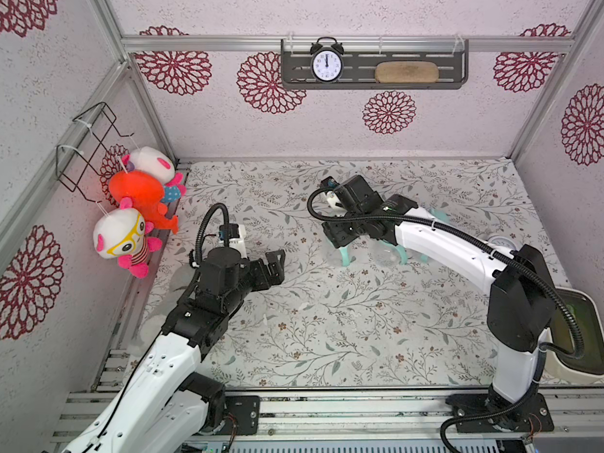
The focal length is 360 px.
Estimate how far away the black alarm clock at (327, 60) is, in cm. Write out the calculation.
Endpoints: (327, 36), (327, 83)
Real size ≈ 12.6 cm
Apparent size = 83 - 36 = 47 px
Depth = focal length × real size / apparent size = 360 × 12.6 / 47 = 96.5 cm
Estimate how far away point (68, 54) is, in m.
0.780
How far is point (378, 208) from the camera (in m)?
0.644
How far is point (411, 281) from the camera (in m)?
0.955
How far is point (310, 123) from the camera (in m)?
1.173
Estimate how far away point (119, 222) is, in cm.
82.4
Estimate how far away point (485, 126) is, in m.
1.189
